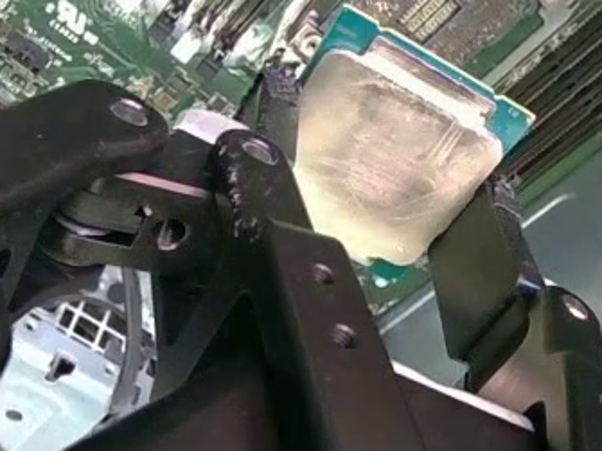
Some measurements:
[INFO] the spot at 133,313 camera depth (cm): 27.0
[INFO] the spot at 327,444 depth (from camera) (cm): 6.6
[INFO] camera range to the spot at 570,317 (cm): 11.5
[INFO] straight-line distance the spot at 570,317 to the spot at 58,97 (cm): 8.6
